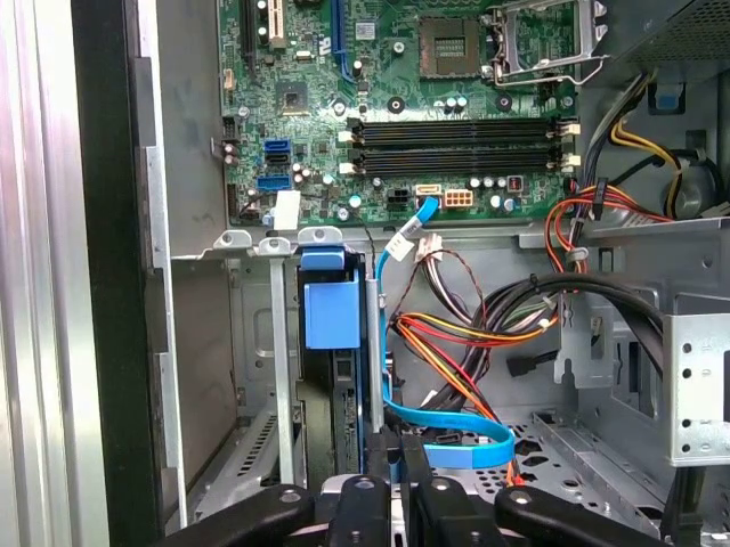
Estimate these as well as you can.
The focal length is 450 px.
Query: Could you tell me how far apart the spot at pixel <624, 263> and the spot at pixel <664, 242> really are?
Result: Approximately 0.039m.
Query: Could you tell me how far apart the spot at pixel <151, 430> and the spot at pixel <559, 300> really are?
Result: Approximately 0.231m.
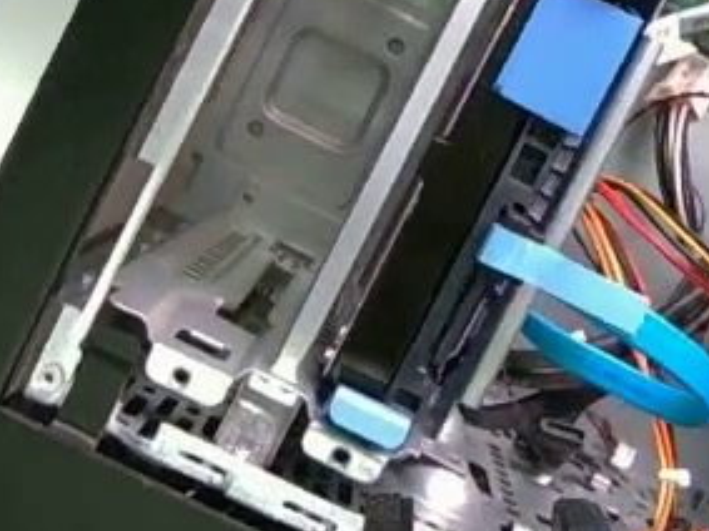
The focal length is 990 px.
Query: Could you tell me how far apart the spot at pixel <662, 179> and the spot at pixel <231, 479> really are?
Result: Approximately 0.187m.
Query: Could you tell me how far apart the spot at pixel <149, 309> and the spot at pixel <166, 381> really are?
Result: Approximately 0.016m.
